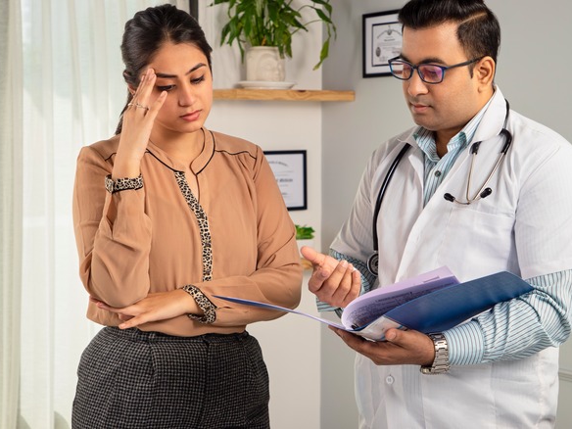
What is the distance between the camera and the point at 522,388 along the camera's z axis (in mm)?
1669

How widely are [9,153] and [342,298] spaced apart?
1.72m

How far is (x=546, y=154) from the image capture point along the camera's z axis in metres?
1.60

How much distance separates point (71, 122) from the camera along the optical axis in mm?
3128

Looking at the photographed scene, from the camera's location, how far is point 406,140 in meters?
1.87

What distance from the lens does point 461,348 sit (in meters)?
1.55

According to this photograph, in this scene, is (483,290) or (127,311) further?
(127,311)

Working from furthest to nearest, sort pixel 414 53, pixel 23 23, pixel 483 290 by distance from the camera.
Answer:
pixel 23 23
pixel 414 53
pixel 483 290

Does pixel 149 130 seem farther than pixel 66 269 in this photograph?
No

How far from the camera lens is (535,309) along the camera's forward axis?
5.07 feet

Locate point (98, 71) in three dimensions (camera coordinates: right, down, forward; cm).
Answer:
(-72, -55, 317)

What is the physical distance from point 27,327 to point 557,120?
2086 mm

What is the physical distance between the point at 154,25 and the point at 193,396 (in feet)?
2.81

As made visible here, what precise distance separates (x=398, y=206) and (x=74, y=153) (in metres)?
1.68

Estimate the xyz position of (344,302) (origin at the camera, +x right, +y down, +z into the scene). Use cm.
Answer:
(12, 19, 174)

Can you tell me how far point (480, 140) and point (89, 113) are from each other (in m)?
1.90

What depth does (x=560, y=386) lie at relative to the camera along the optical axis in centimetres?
295

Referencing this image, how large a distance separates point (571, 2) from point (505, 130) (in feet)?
4.53

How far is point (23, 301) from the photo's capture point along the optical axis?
3.07 meters

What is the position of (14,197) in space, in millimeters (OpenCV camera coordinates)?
(-984, -62, 2995)

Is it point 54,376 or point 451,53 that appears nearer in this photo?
point 451,53

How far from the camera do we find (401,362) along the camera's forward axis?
158cm

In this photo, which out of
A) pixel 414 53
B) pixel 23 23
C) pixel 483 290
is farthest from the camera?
pixel 23 23
